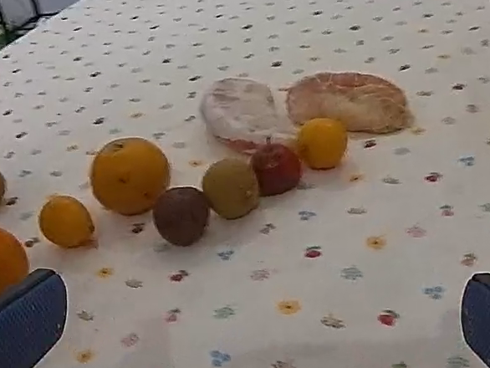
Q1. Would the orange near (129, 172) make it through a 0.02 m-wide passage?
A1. Nope.

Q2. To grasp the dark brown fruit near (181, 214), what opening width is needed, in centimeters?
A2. Approx. 2.4 cm.

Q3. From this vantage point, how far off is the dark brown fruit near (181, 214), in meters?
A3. Approx. 0.268 m.

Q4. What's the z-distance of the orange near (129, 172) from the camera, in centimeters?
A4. Approx. 28.9 cm.

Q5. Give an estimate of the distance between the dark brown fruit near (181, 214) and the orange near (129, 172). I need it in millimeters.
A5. Approx. 38 mm.

